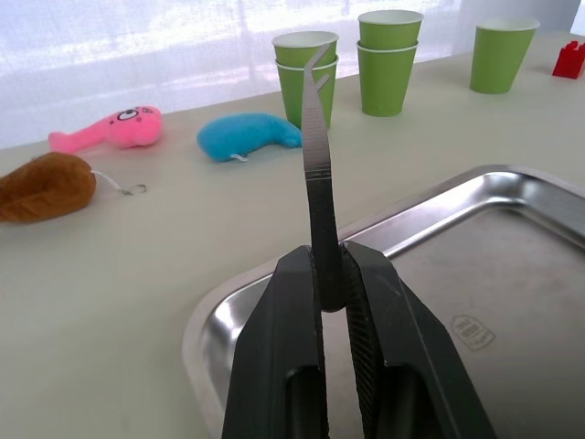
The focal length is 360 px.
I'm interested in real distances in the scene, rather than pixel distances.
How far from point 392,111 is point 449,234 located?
248 millimetres

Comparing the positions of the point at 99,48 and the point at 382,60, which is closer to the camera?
the point at 382,60

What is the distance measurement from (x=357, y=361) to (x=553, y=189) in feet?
0.985

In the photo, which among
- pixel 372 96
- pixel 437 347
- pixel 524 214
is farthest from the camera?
pixel 372 96

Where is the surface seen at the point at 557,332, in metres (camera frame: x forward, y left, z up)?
(0.213, -0.159, -0.069)

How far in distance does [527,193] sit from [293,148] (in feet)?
0.815

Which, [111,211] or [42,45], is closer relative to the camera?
[111,211]

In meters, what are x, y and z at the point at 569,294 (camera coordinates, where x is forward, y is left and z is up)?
(0.233, -0.182, -0.050)

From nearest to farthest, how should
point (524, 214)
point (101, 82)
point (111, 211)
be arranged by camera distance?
point (524, 214) < point (111, 211) < point (101, 82)

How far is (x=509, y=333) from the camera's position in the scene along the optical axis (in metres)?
0.216

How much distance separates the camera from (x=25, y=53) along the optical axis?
0.536m

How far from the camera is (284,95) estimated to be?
0.433 metres

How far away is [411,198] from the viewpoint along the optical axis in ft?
0.941

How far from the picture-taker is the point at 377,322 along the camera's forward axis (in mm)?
65

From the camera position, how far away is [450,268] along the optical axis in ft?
0.863

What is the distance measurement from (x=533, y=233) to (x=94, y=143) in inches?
19.59

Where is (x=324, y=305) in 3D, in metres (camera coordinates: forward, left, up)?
(0.094, -0.008, -0.023)

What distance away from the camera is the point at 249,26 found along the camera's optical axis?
0.626 metres

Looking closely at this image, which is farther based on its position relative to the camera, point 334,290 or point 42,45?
point 42,45

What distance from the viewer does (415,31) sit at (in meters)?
0.415

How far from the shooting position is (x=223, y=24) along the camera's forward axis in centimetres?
61.0

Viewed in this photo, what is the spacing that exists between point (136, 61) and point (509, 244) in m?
0.601

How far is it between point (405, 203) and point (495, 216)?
0.086 meters
